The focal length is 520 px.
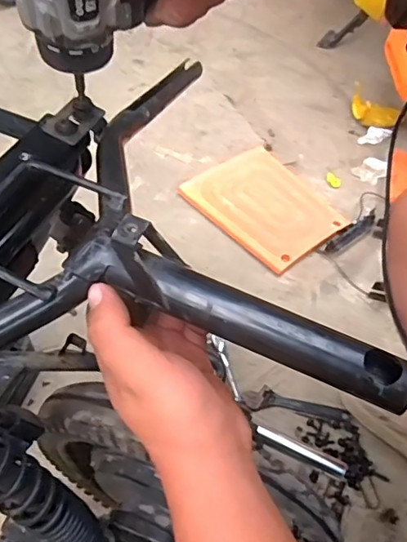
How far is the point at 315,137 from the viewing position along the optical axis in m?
1.390

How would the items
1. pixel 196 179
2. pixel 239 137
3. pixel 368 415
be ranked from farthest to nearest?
pixel 239 137 > pixel 196 179 > pixel 368 415

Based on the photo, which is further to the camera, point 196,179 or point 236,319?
point 196,179

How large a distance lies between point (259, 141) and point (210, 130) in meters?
0.141

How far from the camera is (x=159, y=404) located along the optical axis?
0.876ft

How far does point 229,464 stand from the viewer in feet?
0.910

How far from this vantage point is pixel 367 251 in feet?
3.697

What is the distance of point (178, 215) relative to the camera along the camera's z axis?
1.205 meters

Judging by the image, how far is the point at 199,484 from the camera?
0.888ft

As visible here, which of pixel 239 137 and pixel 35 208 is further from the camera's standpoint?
pixel 239 137

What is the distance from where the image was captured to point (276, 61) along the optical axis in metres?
1.511

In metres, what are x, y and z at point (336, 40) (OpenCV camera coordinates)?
(0.410, -0.710, 1.566)

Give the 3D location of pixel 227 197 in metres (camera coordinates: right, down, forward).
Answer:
(0.057, -0.169, 1.187)

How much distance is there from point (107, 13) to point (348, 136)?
1220 mm

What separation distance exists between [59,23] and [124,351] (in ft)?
0.609

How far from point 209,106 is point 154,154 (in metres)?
0.273

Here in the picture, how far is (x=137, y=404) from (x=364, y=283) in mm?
910

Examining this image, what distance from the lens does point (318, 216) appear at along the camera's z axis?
1.179 metres

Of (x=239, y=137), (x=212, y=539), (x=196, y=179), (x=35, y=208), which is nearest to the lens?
(x=212, y=539)

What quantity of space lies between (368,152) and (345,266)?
41.4 cm

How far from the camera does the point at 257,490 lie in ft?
0.932

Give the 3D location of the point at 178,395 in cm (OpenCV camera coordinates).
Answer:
(-1.3, 6.5, 26.9)

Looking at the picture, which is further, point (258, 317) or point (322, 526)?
point (322, 526)
